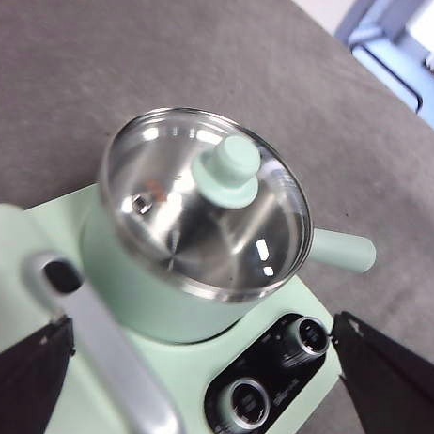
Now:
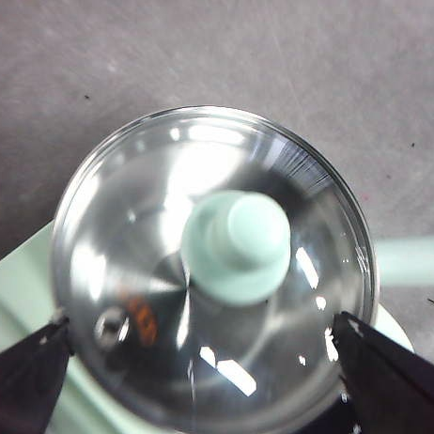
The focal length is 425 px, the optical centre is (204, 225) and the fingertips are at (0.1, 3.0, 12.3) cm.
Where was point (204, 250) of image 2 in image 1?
[204, 171]
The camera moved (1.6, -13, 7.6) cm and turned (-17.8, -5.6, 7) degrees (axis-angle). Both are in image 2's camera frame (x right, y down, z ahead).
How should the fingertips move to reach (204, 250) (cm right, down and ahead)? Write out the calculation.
Match in image 1: (204, 171)
Lens distortion: small
Without the rotation = (204, 171) rotated by (17.8, 5.6, -7) degrees = (232, 24)
Parallax in y = 24 - 250 = -226 px
Pixels from centre = 24 - 225 = -201 px
Depth = (focal length * move down - pixels from centre * move ahead) / parallax = (425 * (-13) - (-201) * 7.6) / (-226) = (-5525 - (-1527.6)) / (-226) = -3997.4 / (-226) = 17.7 cm
Right of the camera = (x - centre x) * depth / focal length = (204 - 204) * 17.7 / 425 = 0.0 cm
Down from the camera = (y - centre y) * depth / focal length = (250 - 225) * 17.7 / 425 = 1.0 cm
From the fingertips = (right, down, depth) - fingertips = (0.0, 1.0, 17.7) - (0.1, 3.0, 12.3) = (-0.1, -2.0, 5.4) cm
Between the fingers? no
